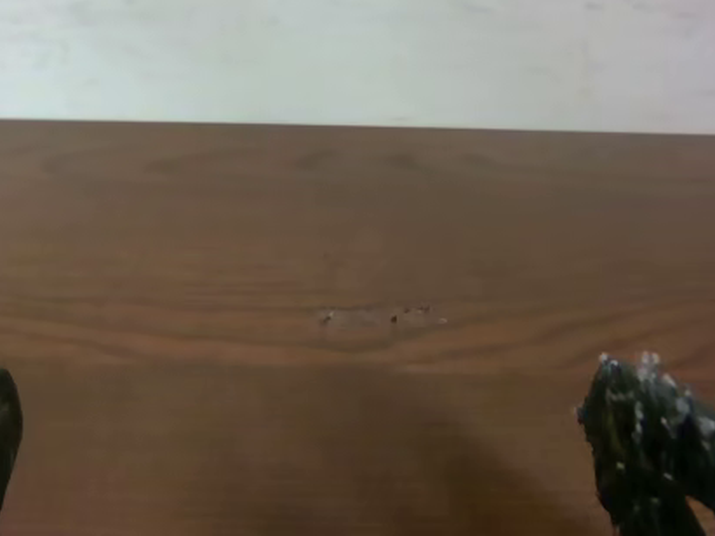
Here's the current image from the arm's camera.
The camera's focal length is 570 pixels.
The faint scuff at 380,319 is to the right of the end effector, true? -> Yep.
Moving forward 5.4 inches along where it's aimed, does the hand stay short of the faint scuff at 380,319? -> Yep.
